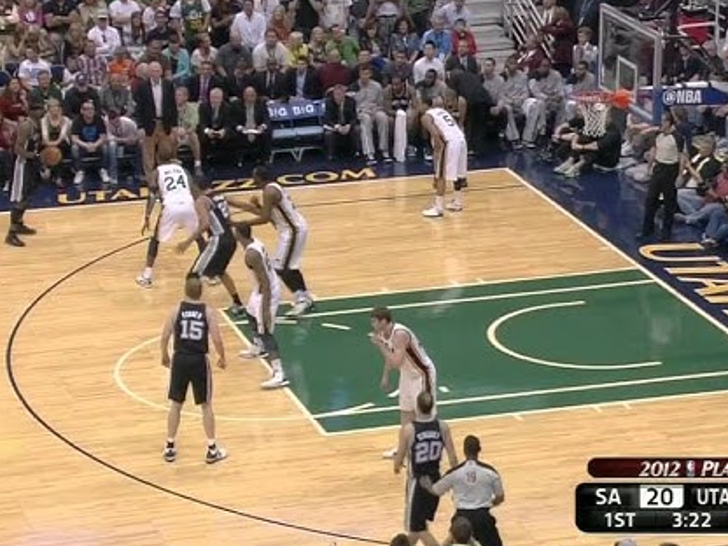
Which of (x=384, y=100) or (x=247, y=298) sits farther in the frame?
(x=384, y=100)

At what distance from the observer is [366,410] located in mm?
20621

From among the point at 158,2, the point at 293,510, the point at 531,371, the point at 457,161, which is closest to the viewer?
the point at 293,510

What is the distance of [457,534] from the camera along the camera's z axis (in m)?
14.4

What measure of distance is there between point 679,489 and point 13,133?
710 inches

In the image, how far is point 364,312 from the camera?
23.3 m

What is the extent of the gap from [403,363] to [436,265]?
6.91 metres

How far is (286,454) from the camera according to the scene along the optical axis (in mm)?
19511

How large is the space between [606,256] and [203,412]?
7.71m

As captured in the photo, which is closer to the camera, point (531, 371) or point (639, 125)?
point (531, 371)

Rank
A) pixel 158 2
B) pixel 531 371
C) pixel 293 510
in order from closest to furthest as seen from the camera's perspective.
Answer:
pixel 293 510 → pixel 531 371 → pixel 158 2

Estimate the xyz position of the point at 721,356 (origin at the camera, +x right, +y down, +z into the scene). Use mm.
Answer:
(3613, 839, 22000)

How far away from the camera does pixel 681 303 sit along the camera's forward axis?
23636mm

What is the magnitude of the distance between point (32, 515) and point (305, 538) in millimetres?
2372

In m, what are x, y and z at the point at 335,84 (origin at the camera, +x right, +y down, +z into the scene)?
(-0.40, -2.62, 30.22)

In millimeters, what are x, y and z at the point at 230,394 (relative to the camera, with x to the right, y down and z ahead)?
(-1300, 1181, 21043)

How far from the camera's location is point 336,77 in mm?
30207

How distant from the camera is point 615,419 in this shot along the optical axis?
2025 cm

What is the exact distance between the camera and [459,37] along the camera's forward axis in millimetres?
31449

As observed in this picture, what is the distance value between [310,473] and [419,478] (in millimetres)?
2555

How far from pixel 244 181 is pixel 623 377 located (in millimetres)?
8821

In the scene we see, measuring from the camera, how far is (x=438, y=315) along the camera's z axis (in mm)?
23214

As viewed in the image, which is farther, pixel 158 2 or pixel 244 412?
pixel 158 2
